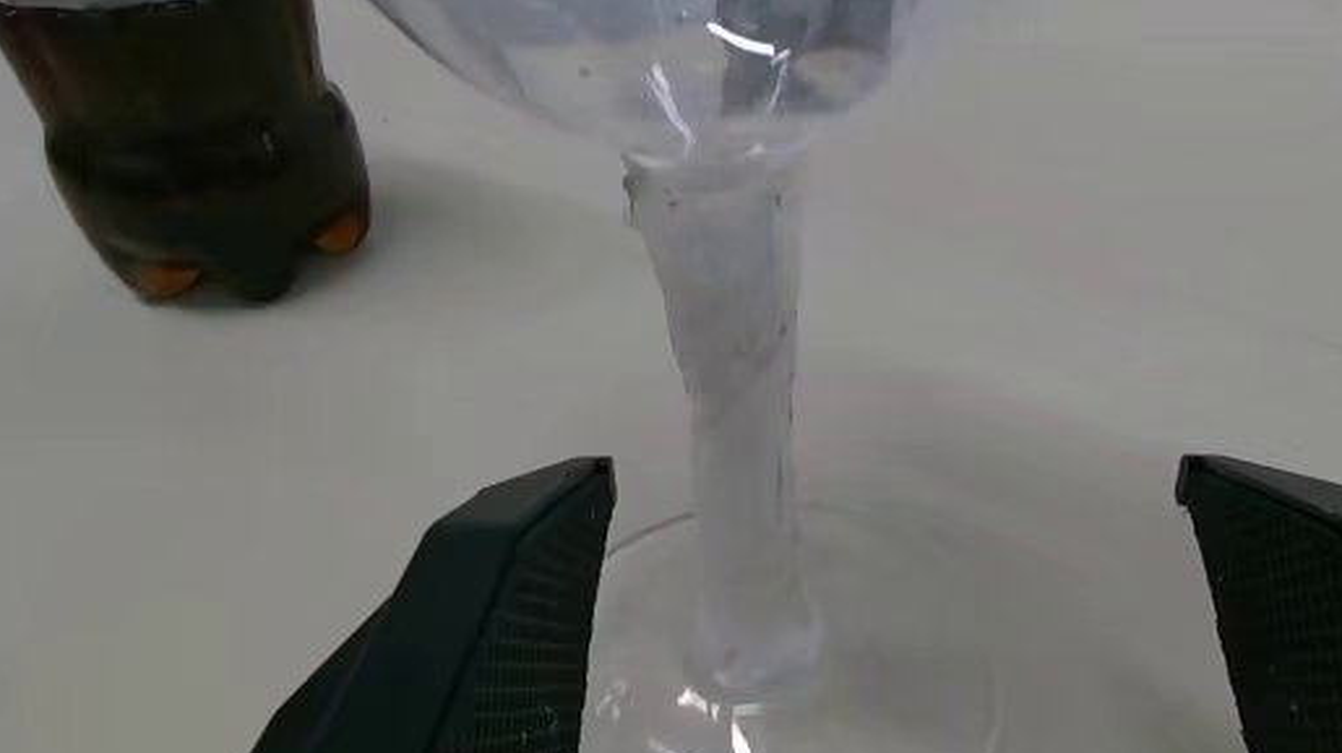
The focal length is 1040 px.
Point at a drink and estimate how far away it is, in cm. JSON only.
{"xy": [201, 144], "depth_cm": 20.2}
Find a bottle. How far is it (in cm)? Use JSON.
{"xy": [144, 1], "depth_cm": 18.4}
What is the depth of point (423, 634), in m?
0.07
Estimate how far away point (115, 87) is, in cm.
19.2
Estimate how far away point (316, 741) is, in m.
0.06
